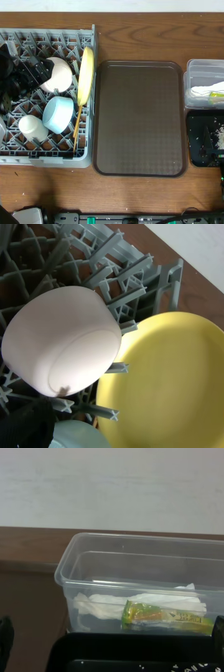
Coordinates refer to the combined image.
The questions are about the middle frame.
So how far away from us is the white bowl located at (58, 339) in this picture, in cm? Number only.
16.3
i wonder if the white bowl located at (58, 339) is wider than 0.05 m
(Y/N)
Y.
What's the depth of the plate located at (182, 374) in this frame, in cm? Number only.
24.5
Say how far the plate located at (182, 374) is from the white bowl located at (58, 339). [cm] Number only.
15.0
